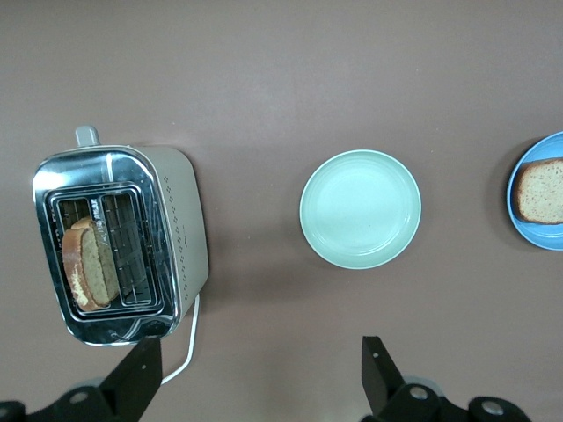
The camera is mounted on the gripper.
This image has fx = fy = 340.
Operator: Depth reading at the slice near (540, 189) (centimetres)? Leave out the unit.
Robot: 54.7
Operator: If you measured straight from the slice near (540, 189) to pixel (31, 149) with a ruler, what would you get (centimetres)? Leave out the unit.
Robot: 84.2
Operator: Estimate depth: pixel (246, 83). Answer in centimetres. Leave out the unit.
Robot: 54.4
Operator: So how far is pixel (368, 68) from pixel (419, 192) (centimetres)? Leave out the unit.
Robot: 21.9
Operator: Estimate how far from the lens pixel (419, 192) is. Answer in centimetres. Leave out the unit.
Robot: 57.3
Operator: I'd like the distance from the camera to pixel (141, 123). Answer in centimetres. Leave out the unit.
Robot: 55.7
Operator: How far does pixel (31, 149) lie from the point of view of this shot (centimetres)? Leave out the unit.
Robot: 56.5
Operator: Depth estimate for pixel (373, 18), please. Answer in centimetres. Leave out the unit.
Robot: 52.4
